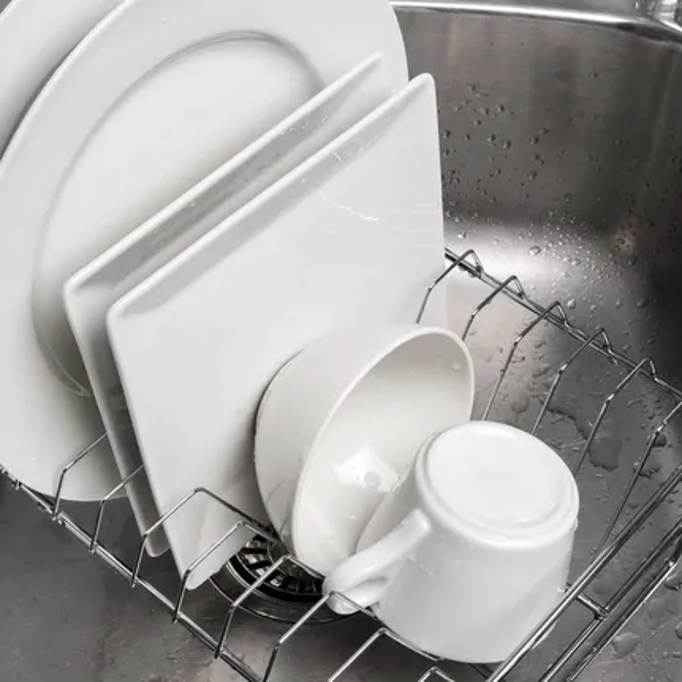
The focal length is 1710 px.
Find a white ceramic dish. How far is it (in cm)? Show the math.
Position in the image: (272, 309)
Endpoints: (149, 480), (434, 90)
Size in the image = √((434 − 149)² + (480 − 90)²) = 483 px
Actual size ≈ 21.8 cm
Depth = focal length × actual size ÷ size in the image = 1710 × 21.8 ÷ 483 = 77.2 cm
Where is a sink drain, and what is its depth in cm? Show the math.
Position in the image: (276, 587)
Endpoints: (227, 564), (341, 617)
Size in the image = √((341 − 227)² + (617 − 564)²) = 126 px
Actual size ≈ 6.7 cm
Depth = focal length × actual size ÷ size in the image = 1710 × 6.7 ÷ 126 = 90.9 cm
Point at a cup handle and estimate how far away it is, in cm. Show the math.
Position in the image: (375, 565)
Endpoints: (329, 606), (426, 518)
Size in the image = √((426 − 329)² + (606 − 518)²) = 131 px
Actual size ≈ 5.5 cm
Depth = focal length × actual size ÷ size in the image = 1710 × 5.5 ÷ 131 = 71.8 cm
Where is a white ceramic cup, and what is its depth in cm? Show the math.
Position in the image: (467, 545)
Endpoints: (394, 630), (549, 450)
Size in the image = √((549 − 394)² + (630 − 450)²) = 238 px
Actual size ≈ 10.1 cm
Depth = focal length × actual size ÷ size in the image = 1710 × 10.1 ÷ 238 = 72.6 cm
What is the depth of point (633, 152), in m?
1.024
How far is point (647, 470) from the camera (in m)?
0.965
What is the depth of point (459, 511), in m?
0.708
